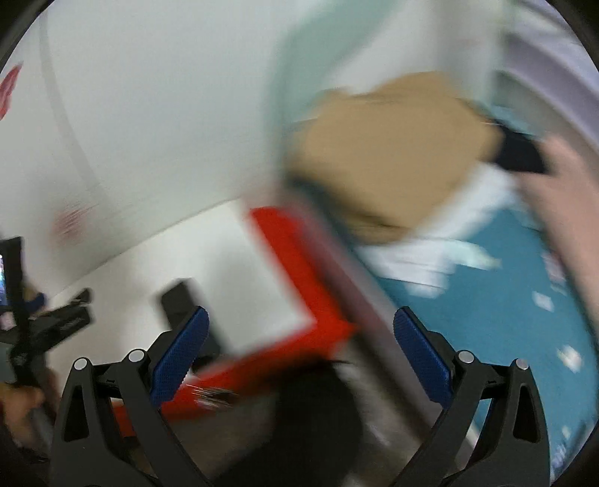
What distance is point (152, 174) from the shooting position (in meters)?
0.36

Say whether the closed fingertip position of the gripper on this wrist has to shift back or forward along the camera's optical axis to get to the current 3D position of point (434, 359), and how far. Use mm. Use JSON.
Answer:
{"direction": "back", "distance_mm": 61}

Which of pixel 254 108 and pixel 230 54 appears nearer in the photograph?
pixel 230 54

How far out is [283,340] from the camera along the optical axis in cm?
33.4

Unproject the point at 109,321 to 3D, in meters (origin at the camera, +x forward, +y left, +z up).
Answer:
(0.376, 0.438, -0.176)

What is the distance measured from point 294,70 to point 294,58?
0.082 feet

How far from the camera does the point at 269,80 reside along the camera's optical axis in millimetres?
321

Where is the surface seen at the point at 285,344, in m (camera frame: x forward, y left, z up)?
(0.334, 0.022, -0.153)

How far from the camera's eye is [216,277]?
1.308 feet

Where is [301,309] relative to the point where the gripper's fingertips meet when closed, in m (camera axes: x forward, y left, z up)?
(0.227, -0.001, -0.066)

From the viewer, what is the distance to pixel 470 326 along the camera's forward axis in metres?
0.26

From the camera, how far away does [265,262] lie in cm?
40.7

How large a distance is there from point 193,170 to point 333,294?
0.35 meters

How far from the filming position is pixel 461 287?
292 millimetres

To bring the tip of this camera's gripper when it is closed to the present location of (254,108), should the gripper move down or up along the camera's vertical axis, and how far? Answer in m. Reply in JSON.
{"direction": "up", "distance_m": 0.279}

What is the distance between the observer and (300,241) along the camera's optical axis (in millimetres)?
426

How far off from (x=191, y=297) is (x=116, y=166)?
281 millimetres

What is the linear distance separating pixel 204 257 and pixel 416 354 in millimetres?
416

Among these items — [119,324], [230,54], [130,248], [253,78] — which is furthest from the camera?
[130,248]

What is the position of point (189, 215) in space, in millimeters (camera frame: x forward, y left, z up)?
(482, 251, 67)

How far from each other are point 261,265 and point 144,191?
0.28 meters

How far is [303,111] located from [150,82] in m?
0.29

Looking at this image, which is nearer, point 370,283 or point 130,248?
point 370,283

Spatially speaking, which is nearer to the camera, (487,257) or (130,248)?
(487,257)

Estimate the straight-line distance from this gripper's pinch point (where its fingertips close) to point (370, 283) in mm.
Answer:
235

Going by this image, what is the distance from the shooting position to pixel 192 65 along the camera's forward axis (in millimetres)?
242

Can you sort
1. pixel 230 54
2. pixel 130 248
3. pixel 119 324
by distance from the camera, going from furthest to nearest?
pixel 130 248 > pixel 119 324 > pixel 230 54
